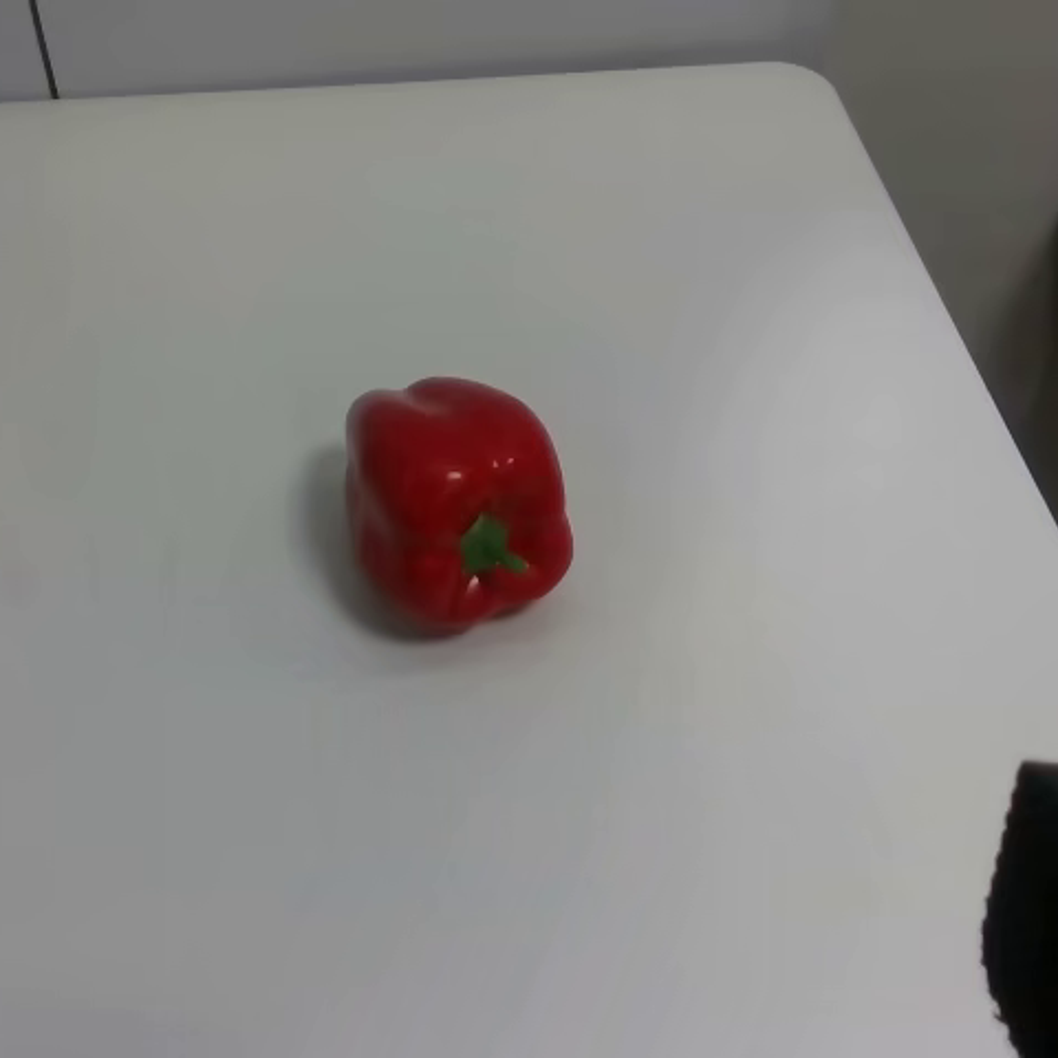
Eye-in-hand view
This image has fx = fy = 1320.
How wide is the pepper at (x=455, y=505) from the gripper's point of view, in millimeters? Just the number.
72
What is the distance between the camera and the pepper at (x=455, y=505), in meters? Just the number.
0.420
